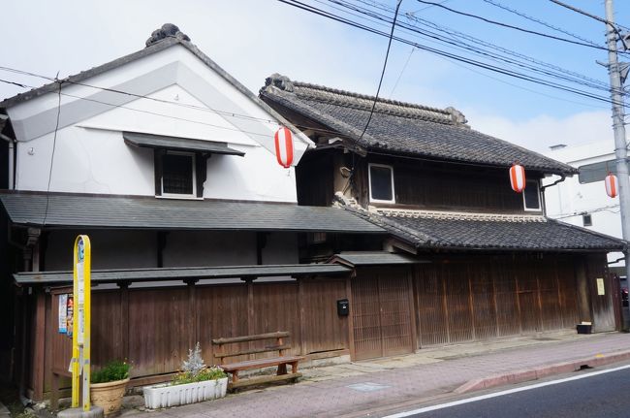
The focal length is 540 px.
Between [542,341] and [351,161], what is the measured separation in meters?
8.20

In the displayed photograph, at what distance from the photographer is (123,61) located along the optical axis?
1356 centimetres

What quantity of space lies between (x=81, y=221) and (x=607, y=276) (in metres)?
17.9

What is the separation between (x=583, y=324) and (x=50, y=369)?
1682 cm

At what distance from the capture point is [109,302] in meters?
10.0

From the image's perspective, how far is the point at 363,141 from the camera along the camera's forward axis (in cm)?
1566

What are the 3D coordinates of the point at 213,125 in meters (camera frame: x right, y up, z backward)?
(-2.77, 2.28, -14.77)

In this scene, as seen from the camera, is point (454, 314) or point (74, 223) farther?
point (454, 314)

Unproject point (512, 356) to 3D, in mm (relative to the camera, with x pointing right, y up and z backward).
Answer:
(5015, -3746, -13734)

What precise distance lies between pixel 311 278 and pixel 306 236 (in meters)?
3.58

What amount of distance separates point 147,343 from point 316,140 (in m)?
9.37

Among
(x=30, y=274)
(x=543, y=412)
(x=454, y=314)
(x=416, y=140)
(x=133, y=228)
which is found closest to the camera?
(x=543, y=412)

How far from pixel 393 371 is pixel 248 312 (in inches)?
138

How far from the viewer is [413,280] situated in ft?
49.8

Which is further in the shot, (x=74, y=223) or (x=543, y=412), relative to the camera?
(x=74, y=223)

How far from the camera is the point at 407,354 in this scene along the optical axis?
47.9 feet

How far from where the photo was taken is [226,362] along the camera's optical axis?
1133 cm

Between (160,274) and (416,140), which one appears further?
(416,140)

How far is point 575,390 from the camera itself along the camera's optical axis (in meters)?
9.43

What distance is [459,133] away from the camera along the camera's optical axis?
22984 mm

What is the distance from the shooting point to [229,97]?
15.2 m

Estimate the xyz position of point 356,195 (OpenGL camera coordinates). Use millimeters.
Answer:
(1265, 417, -16594)

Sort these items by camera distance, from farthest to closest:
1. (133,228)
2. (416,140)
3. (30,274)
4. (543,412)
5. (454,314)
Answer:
(416,140)
(454,314)
(133,228)
(30,274)
(543,412)
